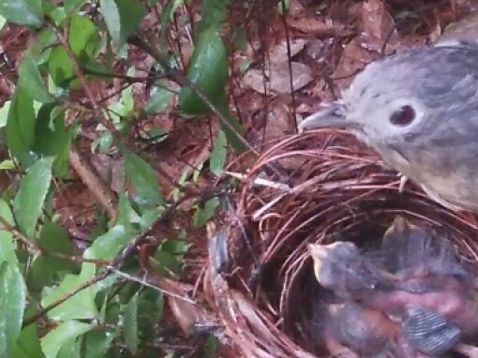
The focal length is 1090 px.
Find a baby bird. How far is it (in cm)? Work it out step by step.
Pixel: (382, 294)
Edge pixels: (309, 245), (455, 344)
Size in pixels = sqrt((455 - 309)^2 + (344 - 245)^2) = 176 px
Physical size: about 4.7 cm
Distance = focal length * physical size / size in pixels = 1090 * 4.7 / 176 = 29.1 cm
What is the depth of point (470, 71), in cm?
27.6
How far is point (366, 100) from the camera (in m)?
0.27
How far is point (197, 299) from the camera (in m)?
0.25
